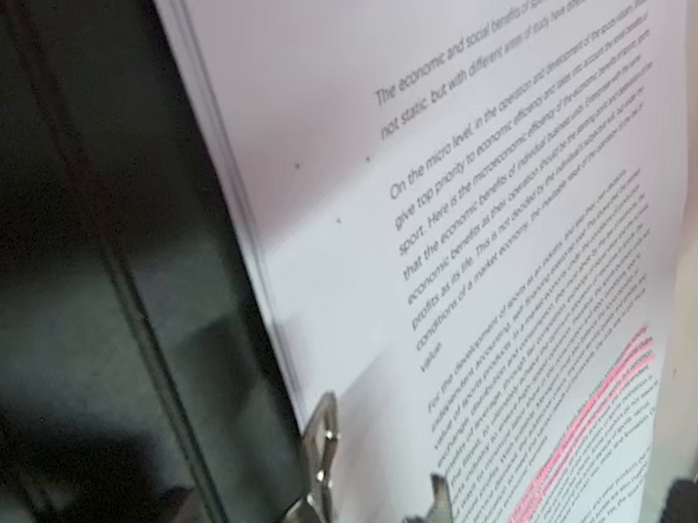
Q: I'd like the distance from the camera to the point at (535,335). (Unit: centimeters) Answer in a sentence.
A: In this image, the depth of the point at (535,335) is roughly 19.7 centimeters.
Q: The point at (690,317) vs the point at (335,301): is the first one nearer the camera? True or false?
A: False.
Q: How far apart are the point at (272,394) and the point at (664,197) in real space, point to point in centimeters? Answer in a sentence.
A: The point at (664,197) lies at a distance from the point at (272,394) of about 21.7 centimeters.
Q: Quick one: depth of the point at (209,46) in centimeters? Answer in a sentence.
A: Along the camera's viewing axis, the point at (209,46) is 8.9 centimeters out.
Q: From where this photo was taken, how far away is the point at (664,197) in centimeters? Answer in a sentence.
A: The depth of the point at (664,197) is 26.1 centimeters.
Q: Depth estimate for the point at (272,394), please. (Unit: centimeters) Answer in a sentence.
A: The distance between the lens and the point at (272,394) is 11.9 centimeters.
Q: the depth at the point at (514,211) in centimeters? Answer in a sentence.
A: The distance from the camera to the point at (514,211) is 16.6 centimeters.
